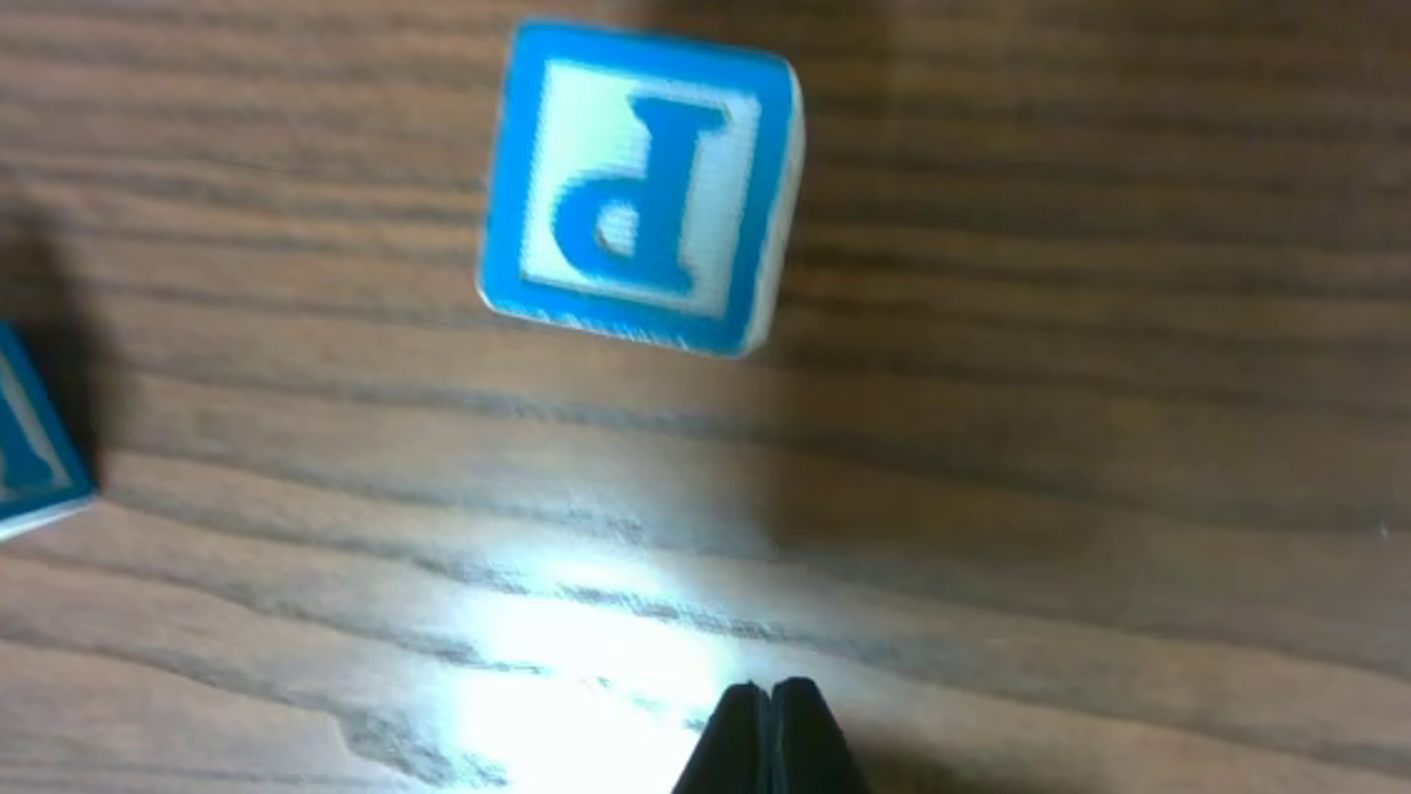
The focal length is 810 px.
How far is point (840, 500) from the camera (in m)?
0.118
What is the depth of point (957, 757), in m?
0.123
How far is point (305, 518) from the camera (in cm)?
12.4
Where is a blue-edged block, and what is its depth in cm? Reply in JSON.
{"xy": [653, 123], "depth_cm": 8.2}
